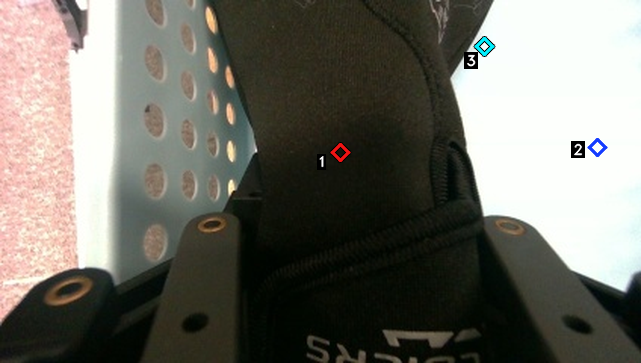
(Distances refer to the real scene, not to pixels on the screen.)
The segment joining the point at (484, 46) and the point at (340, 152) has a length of 11 cm.
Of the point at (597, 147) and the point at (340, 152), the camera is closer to the point at (340, 152).
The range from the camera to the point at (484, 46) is 14 cm.
